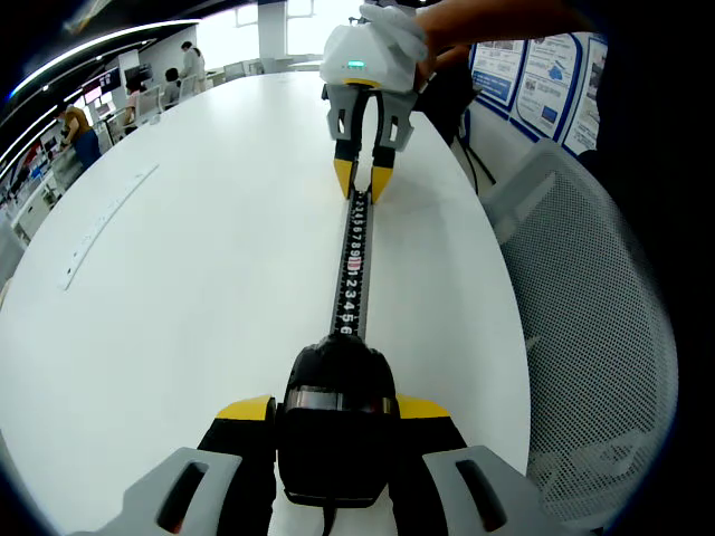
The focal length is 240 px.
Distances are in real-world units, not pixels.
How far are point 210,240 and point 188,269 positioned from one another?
4.2 cm

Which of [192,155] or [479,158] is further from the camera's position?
[479,158]

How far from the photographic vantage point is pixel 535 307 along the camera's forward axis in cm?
19.8

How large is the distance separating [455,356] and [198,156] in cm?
51.0

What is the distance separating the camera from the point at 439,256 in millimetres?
230

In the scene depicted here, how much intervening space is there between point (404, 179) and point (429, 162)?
0.297 ft

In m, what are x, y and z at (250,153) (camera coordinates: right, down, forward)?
(-0.159, -0.221, 0.338)

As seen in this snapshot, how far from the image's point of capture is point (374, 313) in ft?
0.628

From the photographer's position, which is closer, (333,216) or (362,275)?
(362,275)

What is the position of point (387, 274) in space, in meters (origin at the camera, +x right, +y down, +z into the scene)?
(0.039, -0.008, 0.214)

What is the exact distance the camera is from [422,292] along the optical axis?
0.205m

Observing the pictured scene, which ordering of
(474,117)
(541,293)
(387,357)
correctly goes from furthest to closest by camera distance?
1. (474,117)
2. (541,293)
3. (387,357)

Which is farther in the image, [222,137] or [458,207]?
[222,137]

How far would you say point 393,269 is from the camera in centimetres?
21.7

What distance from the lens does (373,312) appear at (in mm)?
192

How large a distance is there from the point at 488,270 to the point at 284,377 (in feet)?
0.745

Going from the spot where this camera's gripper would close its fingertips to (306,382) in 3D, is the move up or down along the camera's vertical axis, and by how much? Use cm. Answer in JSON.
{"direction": "up", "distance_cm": 2.0}

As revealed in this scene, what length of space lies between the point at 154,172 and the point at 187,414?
1.518 ft

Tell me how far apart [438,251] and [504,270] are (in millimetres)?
86

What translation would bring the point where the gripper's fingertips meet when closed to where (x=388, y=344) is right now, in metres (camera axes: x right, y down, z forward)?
(0.030, -0.011, 0.062)

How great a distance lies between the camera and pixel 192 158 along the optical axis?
0.345 meters

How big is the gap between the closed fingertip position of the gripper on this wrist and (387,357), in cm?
6.3

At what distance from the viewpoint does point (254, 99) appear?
0.594 meters

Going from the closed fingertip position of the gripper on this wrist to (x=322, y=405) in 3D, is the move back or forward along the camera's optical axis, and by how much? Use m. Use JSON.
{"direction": "back", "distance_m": 0.038}

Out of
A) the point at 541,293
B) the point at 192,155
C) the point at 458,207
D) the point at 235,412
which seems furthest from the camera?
the point at 192,155

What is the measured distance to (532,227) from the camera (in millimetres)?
224

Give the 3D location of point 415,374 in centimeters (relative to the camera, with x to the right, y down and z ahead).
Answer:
(5.3, 6.9, 16.5)
